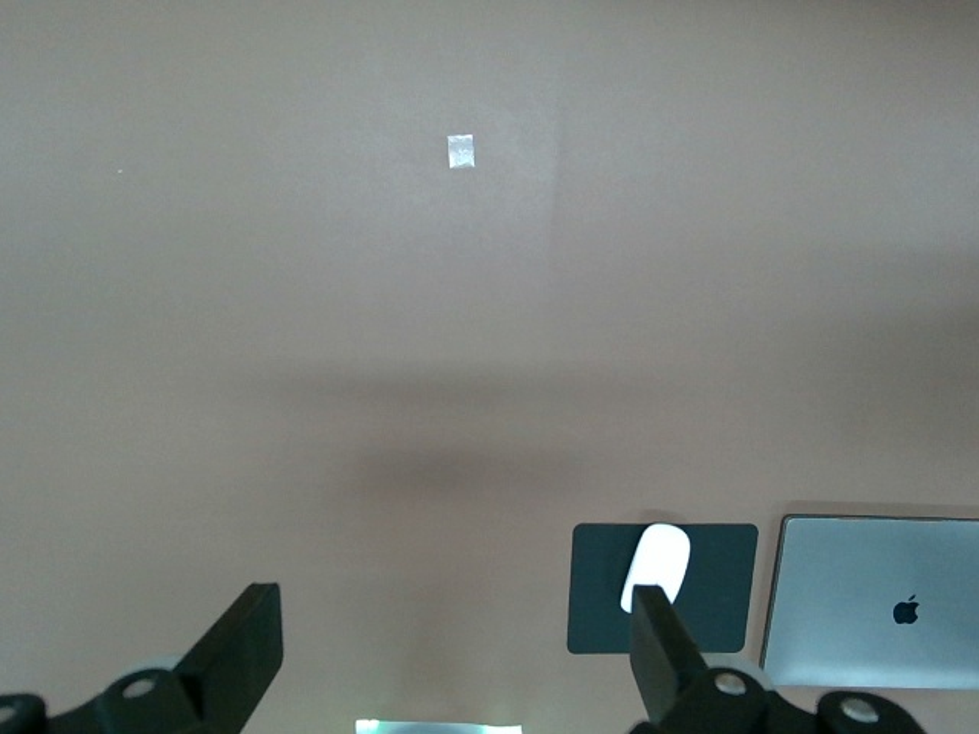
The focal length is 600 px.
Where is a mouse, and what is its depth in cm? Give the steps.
Pixel: (658, 566)
Endpoints: (632, 562), (683, 579)
Apparent span = √((683 - 632)² + (579 - 562)²) = 54 px
Real span ≈ 6.1 cm
Depth = focal length · real span / apparent span = 600 · 6.1 / 54 = 67.8 cm
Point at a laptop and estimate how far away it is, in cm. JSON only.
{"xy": [880, 618], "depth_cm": 67.8}
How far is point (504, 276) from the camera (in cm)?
58.9
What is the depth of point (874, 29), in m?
0.546
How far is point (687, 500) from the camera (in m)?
0.646
